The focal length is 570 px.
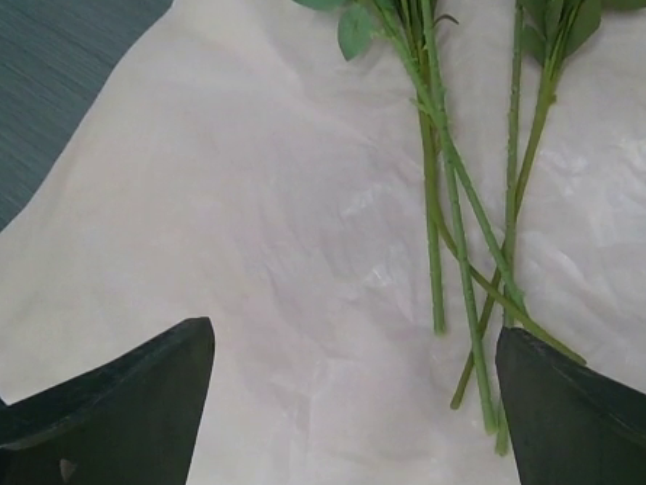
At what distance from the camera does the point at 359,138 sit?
34.6 centimetres

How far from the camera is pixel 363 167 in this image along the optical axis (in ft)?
1.117

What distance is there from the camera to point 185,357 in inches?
5.11

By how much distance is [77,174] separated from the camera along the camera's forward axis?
0.415m

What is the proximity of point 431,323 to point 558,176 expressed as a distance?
10.4cm

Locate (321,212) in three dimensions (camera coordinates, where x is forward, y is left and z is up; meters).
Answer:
(0.343, 0.000, 0.018)

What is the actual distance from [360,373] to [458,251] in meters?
0.086

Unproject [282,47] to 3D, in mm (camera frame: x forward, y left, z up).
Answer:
(379, 26, 127)

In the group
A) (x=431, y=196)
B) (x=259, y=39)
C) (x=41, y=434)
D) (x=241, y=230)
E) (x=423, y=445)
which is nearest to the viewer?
(x=41, y=434)

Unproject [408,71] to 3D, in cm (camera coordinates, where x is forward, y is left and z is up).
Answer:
(32.6, -4.9, 9.7)

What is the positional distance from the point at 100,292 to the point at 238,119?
0.473 feet

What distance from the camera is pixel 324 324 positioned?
32.7cm

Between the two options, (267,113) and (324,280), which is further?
(267,113)

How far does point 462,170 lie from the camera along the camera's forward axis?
1.000ft

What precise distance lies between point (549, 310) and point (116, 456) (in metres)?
0.244

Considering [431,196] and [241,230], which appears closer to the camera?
[431,196]

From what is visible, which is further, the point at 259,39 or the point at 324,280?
the point at 259,39

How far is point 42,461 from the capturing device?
0.073 meters

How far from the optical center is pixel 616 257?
28.0cm

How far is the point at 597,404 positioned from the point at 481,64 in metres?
0.278

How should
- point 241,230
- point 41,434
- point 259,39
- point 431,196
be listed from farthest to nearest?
point 259,39 → point 241,230 → point 431,196 → point 41,434

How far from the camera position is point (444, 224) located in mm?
310

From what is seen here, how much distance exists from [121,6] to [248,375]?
294 millimetres
